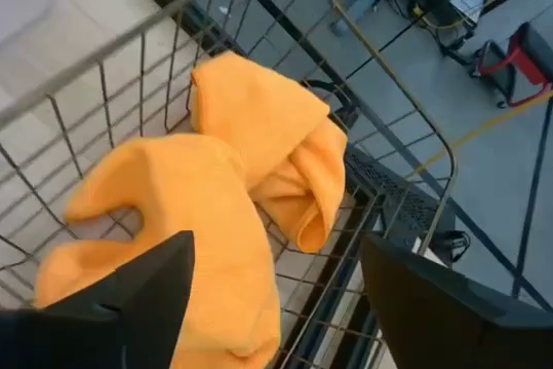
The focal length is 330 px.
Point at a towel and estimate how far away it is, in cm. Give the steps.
Location: (254, 109)
Edges: (214, 59), (337, 210)
Size in the image = sqrt((337 - 214)^2 + (210 - 59)^2) = 195 px
Actual size ≈ 15.5 cm
Depth = focal length * actual size / size in the image = 330 * 15.5 / 195 = 26.2 cm
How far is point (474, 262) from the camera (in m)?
1.781
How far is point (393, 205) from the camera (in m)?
0.363
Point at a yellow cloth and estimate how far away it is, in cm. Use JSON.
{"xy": [264, 155], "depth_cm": 24.7}
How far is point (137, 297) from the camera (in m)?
0.065
